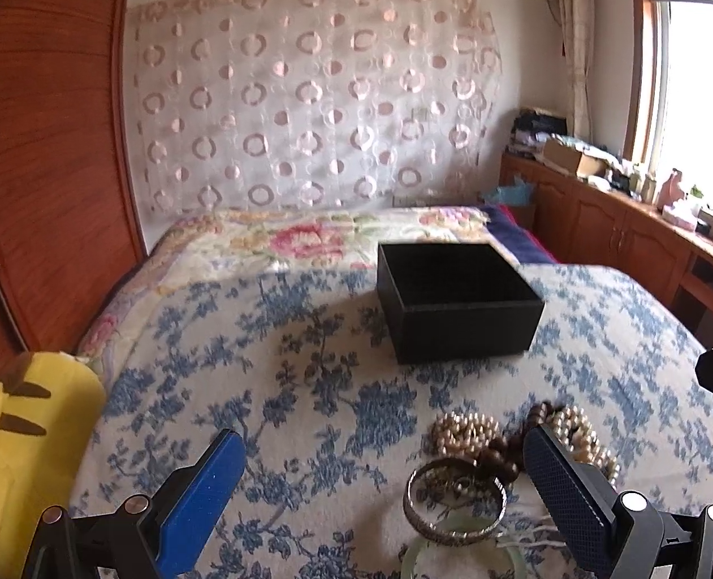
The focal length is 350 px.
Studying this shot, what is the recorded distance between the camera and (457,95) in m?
1.891

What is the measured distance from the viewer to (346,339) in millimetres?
316

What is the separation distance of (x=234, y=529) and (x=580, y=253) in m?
1.854

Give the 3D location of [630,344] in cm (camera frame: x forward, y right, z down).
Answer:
(29.9, 30.8, 5.2)

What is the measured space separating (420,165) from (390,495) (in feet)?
7.158

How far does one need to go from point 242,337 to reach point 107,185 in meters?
1.045

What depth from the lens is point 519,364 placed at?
0.281 metres

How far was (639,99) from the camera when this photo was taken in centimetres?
125.3

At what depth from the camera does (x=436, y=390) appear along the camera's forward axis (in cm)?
25.9

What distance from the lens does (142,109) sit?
5.391 ft

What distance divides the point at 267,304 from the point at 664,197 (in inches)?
68.94

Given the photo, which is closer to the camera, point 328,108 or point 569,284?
point 569,284

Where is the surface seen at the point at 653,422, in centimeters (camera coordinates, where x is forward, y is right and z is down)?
(20.5, 26.0, 10.9)

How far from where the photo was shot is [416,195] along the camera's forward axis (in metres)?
2.217

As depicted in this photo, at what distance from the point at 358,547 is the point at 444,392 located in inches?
5.47

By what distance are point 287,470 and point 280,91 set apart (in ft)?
6.840

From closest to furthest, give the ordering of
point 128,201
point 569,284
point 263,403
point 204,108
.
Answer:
1. point 263,403
2. point 569,284
3. point 128,201
4. point 204,108

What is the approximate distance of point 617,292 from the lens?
1.304 ft

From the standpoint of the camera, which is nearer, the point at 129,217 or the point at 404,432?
the point at 404,432

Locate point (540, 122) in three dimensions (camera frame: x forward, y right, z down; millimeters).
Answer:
(1813, 1127, -1109)

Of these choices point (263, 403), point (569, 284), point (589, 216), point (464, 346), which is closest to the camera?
point (263, 403)

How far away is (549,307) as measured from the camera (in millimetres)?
361

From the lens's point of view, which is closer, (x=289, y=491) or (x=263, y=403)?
(x=289, y=491)
